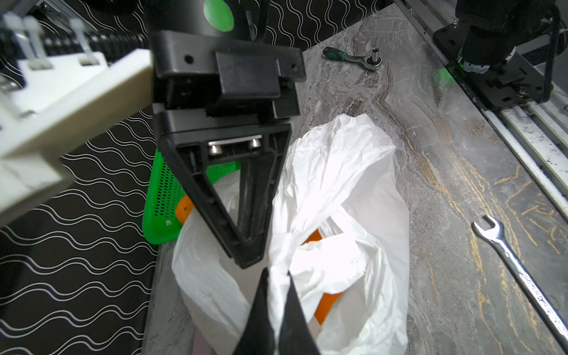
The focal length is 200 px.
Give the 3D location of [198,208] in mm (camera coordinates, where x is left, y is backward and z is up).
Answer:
(43, -99, -14)

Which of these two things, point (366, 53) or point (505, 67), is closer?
point (505, 67)

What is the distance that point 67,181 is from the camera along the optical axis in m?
0.08

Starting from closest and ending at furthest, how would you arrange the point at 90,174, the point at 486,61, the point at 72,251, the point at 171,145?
the point at 171,145 → the point at 486,61 → the point at 72,251 → the point at 90,174

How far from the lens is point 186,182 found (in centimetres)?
9.0

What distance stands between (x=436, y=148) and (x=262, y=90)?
1.182ft

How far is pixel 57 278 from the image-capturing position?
1.205 feet

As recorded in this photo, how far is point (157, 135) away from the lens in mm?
85

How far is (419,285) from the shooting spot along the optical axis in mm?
283

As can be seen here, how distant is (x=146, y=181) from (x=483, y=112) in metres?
0.77

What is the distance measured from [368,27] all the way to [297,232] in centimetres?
57.6

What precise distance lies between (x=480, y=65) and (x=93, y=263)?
807 mm

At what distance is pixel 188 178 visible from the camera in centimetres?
8.8

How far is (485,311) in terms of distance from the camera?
0.25 m

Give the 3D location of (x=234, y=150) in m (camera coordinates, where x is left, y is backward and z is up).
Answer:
(0.025, -0.099, 0.013)

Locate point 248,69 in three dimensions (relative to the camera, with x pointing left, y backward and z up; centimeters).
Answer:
(1.5, -8.0, 4.2)

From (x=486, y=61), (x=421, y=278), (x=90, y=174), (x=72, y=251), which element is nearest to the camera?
(x=421, y=278)

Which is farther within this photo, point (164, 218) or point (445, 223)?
point (164, 218)

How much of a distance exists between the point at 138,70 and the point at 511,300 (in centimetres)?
40.5

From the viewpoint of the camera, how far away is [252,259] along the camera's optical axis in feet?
0.38

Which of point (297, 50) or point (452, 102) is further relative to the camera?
point (452, 102)

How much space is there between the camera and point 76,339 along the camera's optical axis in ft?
1.22

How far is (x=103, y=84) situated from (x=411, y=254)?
0.36 meters
